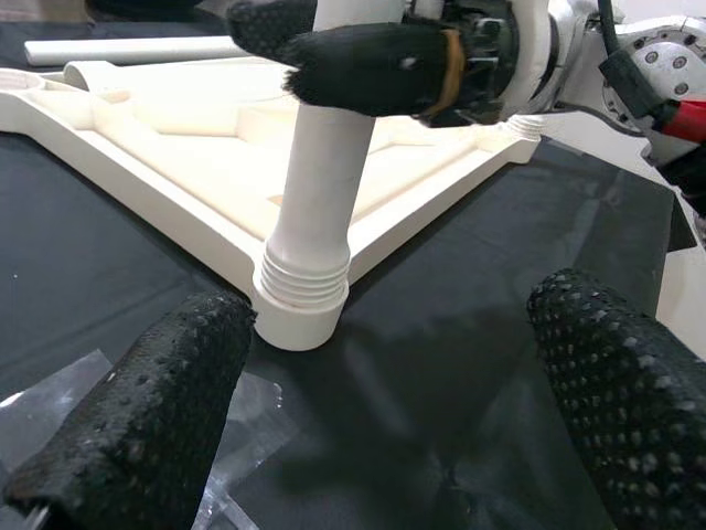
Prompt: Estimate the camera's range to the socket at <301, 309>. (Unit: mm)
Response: 238 mm

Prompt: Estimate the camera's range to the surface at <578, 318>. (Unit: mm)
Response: 83 mm

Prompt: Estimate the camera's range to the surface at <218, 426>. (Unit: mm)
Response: 79 mm

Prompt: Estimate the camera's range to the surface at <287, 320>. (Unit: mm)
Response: 241 mm

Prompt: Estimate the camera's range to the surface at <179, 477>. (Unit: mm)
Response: 64 mm

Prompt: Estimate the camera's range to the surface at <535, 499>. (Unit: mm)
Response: 217 mm

